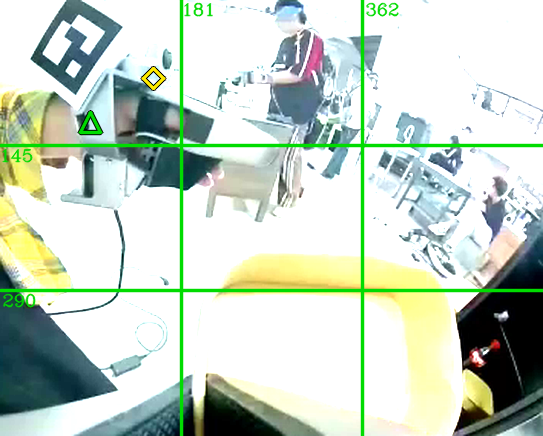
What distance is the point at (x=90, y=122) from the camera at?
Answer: 0.13 metres
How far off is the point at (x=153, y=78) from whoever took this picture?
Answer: 0.15 metres
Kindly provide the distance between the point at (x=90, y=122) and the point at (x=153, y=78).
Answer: 0.06 metres
